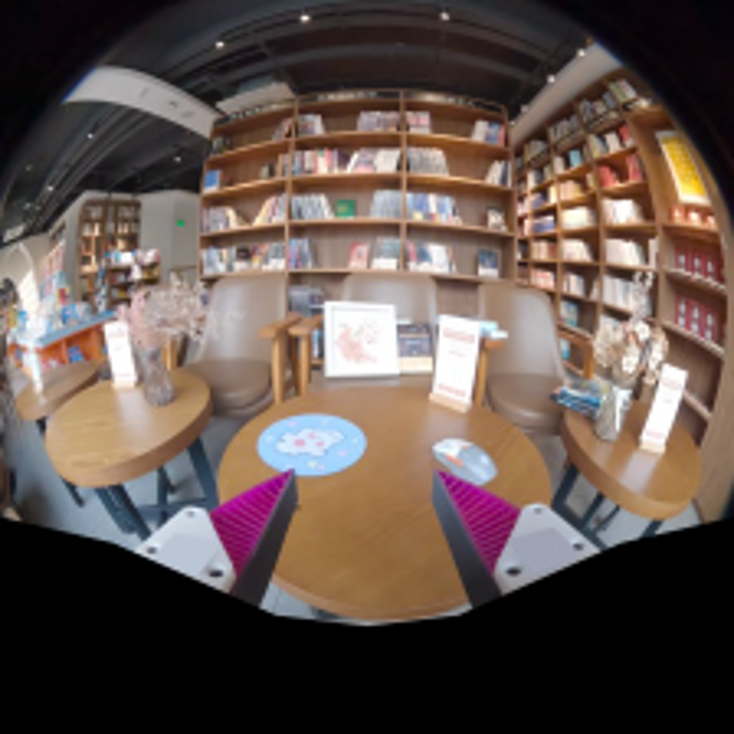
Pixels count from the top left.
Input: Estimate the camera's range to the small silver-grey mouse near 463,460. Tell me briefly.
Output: Around 428 millimetres.
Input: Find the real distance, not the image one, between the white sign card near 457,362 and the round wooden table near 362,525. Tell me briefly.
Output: ~437 millimetres
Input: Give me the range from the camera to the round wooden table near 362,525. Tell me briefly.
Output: Roughly 339 millimetres from the viewpoint.
